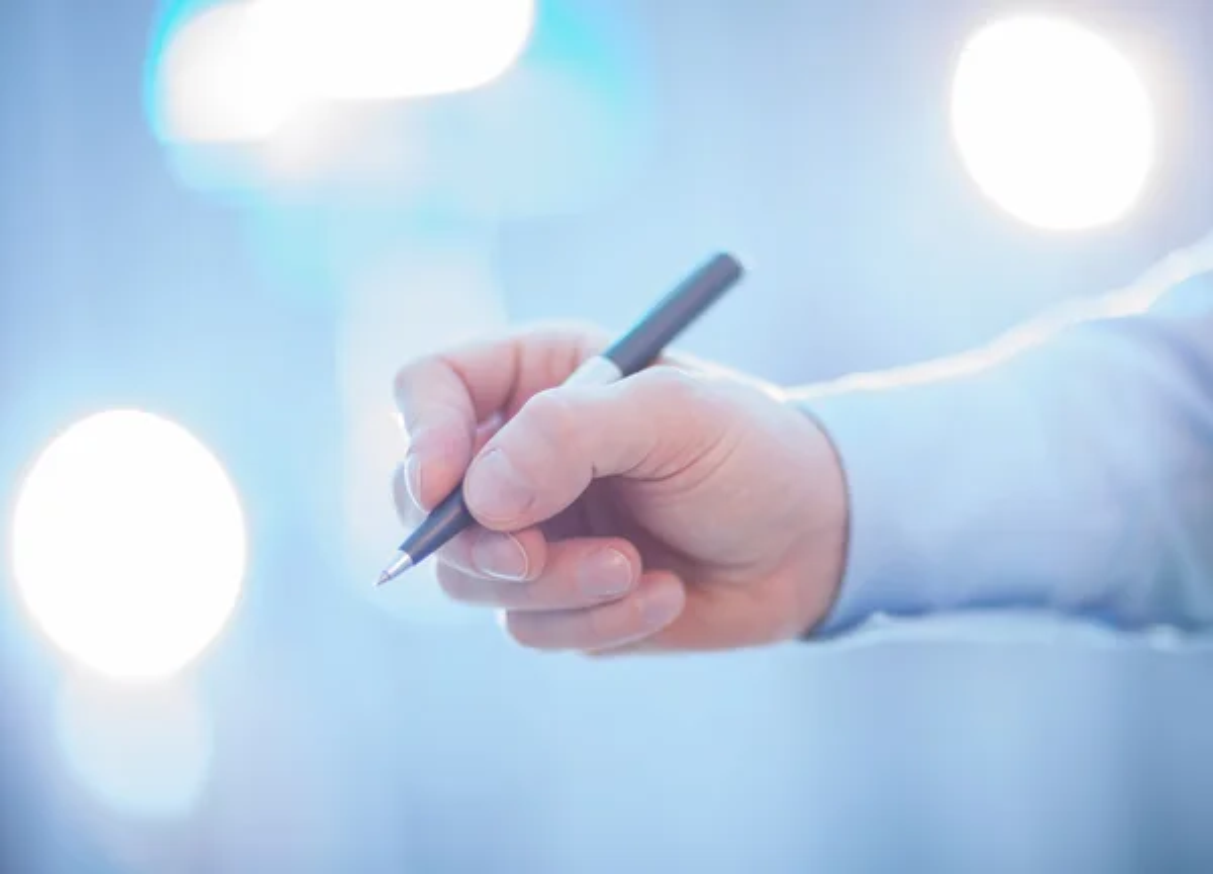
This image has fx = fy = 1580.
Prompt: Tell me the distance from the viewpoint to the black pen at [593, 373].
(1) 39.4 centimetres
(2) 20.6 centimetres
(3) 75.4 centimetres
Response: 1

